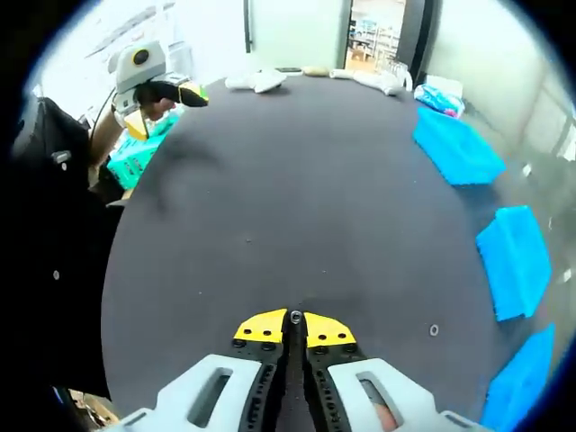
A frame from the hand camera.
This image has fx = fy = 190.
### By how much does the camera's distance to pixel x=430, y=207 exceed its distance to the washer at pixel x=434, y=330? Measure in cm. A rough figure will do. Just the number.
6

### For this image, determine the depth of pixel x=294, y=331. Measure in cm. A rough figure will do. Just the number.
11

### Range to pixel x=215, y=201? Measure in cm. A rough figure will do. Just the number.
17

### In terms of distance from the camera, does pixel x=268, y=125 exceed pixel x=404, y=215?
Yes

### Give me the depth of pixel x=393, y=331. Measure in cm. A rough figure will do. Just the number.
11

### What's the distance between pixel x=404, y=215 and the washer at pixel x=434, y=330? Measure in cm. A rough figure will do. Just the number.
11

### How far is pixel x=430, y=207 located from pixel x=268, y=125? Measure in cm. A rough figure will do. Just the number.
23

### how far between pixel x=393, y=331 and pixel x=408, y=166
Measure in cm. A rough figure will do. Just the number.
19

